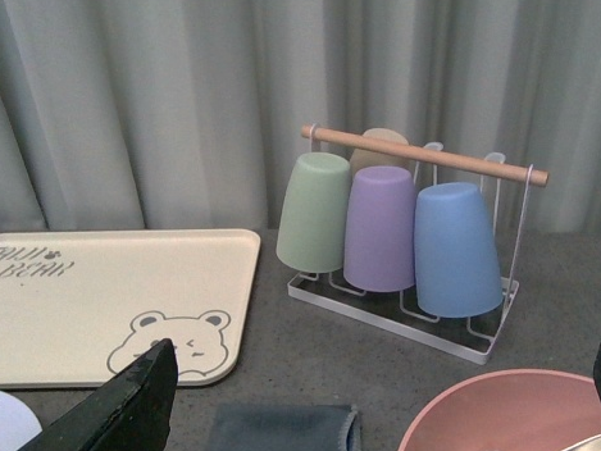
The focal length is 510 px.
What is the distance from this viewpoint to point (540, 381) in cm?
33.0

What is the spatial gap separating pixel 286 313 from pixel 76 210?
1.149ft

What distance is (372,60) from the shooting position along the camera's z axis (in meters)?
0.647

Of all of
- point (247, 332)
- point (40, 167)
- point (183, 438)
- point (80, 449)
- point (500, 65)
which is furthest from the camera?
point (40, 167)

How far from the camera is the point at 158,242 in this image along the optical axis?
0.716 metres

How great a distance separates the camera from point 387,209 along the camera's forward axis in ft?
1.509

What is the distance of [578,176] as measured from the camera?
25.98 inches

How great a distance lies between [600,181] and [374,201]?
0.406m

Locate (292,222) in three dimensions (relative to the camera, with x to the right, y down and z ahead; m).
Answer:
(-0.007, -0.003, 0.517)

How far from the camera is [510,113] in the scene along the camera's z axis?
0.640 meters

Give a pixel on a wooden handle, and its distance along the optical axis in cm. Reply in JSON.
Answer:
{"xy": [423, 155], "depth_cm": 51.0}

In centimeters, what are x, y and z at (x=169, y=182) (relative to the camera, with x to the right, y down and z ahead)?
(-17.5, -5.7, 70.3)

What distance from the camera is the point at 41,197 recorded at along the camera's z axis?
74.0 centimetres

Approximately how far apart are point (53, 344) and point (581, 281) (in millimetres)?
600

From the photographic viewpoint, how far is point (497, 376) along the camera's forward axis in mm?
326

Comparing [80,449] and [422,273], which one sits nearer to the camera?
[80,449]

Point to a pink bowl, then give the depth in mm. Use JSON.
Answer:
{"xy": [487, 426], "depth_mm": 339}

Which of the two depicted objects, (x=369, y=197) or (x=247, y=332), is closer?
(x=369, y=197)

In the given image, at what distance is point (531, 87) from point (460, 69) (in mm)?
95
